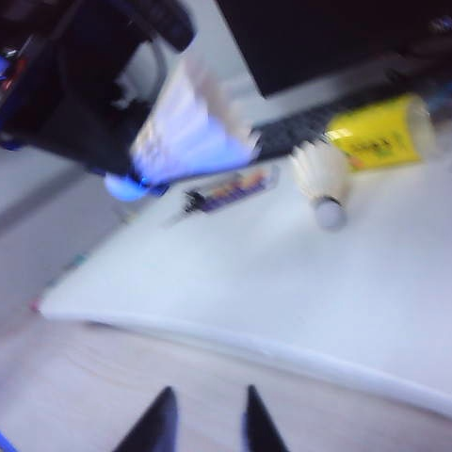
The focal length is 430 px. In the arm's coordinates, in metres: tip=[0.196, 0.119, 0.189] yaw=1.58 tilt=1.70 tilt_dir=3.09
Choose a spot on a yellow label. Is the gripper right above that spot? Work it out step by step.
Yellow label: pixel (372, 134)
Where the gripper would land: below the picture
Error right in the picture ≈ 0.103 m
Error up in the picture ≈ 0.354 m
Picture right, in the arm's axes = (cos(yaw), sin(yaw)) = (cos(1.58), sin(1.58)) = (-0.009, 1.000)
Picture up, in the arm's axes = (-sin(yaw), cos(yaw)) = (-1.000, -0.009)
Move = error right × picture right + error up × picture up = 0.103 × (-0.009, 1.000) + 0.354 × (-1.000, -0.009) = (-0.355, 0.100) m
Target = tip + move = (0.196, 0.119) + (-0.355, 0.100) = (-0.159, 0.219) m
Length of the move = √((-0.355)² + 0.100²) = 0.369 m
Lined up (within 0.02 m)? 0.369 ≥ 0.02, so no
